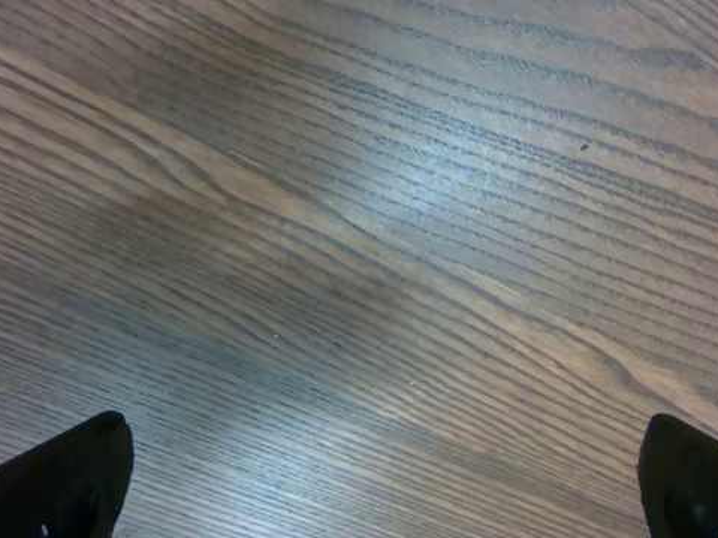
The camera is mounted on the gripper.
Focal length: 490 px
Prompt: Check whether the distance from the camera to the spot at (455, 369) exceeds 50cm. (Y/N)
Response: N

Prompt: What is the depth value of the spot at (545, 69) (cm)?
Response: 18.6cm

Prompt: Compute the depth of the spot at (492, 180) in camera coordinates. Give it in cm.
Response: 19.3cm

Prompt: Q: distance between the spot at (455, 369) and the spot at (326, 301) (cm)?
Response: 6.4cm

Prompt: Along the viewing direction, how far away is the spot at (326, 301) (cm)?
Response: 19.7cm

Prompt: Could you work out the distance between the spot at (436, 289) and the spot at (178, 292) (cm)?
Response: 10.2cm

